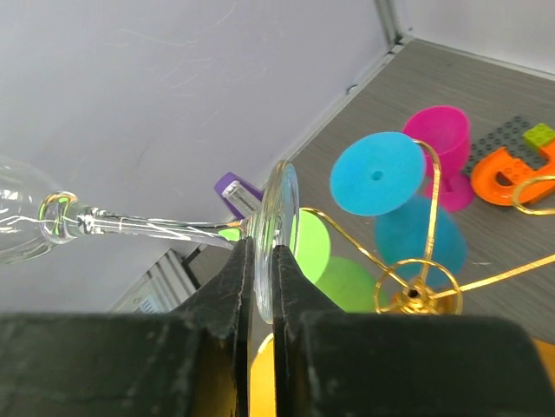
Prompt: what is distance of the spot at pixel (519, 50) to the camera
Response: 0.668 m.

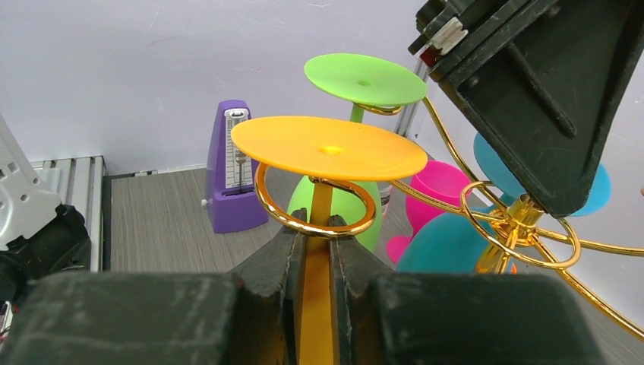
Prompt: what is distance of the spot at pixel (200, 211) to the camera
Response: 0.564 m.

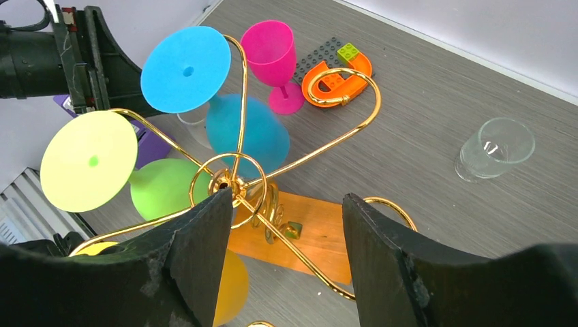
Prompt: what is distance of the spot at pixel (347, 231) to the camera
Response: 0.132 m.

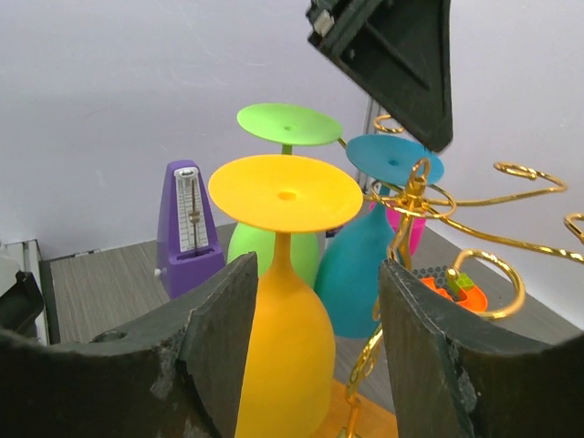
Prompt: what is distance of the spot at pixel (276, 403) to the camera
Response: 0.239 m.

